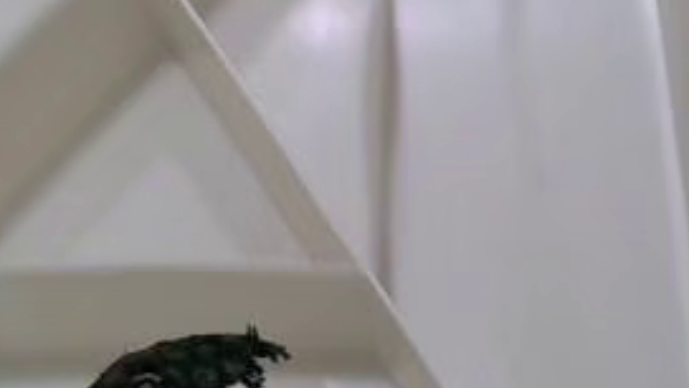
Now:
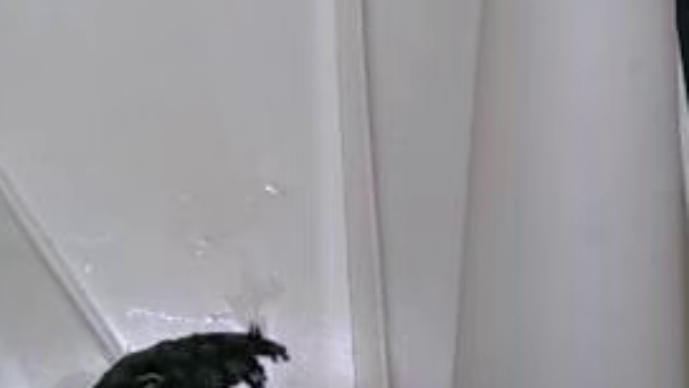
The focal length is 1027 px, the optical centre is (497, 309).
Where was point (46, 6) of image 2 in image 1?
[452, 272]
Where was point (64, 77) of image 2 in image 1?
[470, 331]
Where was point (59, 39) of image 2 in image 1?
[464, 299]
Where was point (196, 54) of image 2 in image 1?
[574, 310]
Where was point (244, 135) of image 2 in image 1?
[621, 380]
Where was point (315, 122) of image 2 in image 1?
[685, 369]
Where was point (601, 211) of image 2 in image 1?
out of view
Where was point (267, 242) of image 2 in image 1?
out of view
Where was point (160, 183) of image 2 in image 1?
out of view
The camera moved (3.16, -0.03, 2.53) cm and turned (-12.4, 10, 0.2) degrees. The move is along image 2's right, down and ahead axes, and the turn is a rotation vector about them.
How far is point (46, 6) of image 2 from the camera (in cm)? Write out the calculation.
Match in image 1: (452, 272)
Lens distortion: small
Without the rotation = (452, 272) rotated by (12.4, -10, -0.2) degrees = (263, 40)
Disparity in x = 263 − 46 = 217 px
Pixels from centre = 263 − 497 = -234 px
Depth = (focal length × move right − pixels from centre × move ahead) / disparity = (1027 × 3.16 − (-234) × 2.53) / 217 = (3245.32 − (-592.02)) / 217 = 3837.34 / 217 = 17.7 cm
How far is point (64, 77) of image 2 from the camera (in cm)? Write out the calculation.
Match in image 1: (470, 331)
Lens distortion: small
Without the rotation = (470, 331) rotated by (12.4, -10, -0.2) degrees = (285, 104)
Disparity in x = 285 − 64 = 221 px
Pixels from centre = 285 − 497 = -212 px
Depth = (focal length × move right − pixels from centre × move ahead) / disparity = (1027 × 3.16 − (-212) × 2.53) / 221 = (3245.32 − (-536.36)) / 221 = 3781.68 / 221 = 17.1 cm
